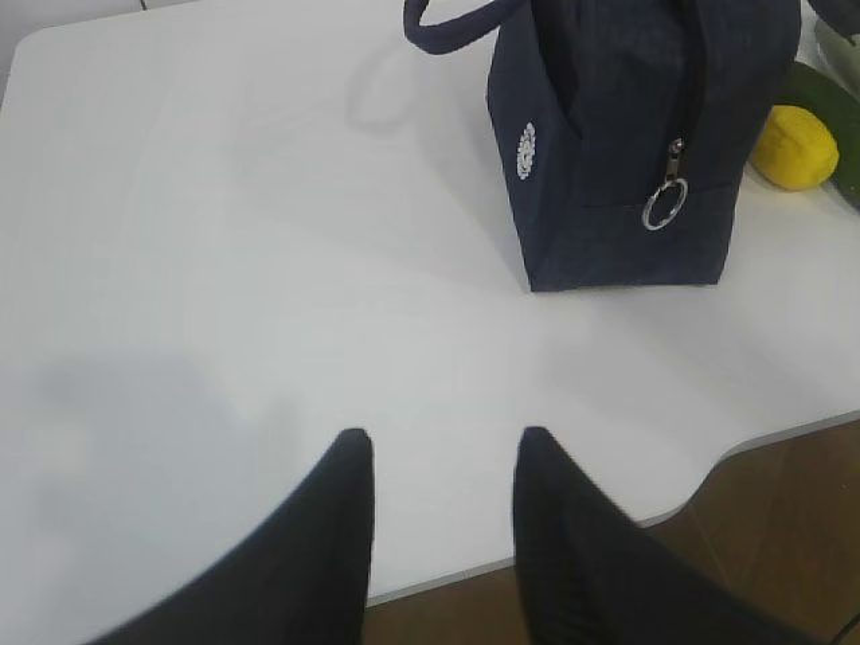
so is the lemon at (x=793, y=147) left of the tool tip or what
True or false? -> false
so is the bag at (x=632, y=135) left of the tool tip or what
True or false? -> false
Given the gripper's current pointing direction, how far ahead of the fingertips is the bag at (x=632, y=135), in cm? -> About 22.7 centimetres.
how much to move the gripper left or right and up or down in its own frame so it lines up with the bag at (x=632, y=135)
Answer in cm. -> You'd move 9.3 centimetres to the right and 3.6 centimetres up.
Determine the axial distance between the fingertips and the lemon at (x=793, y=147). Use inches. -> 14.2 inches along the approach axis.
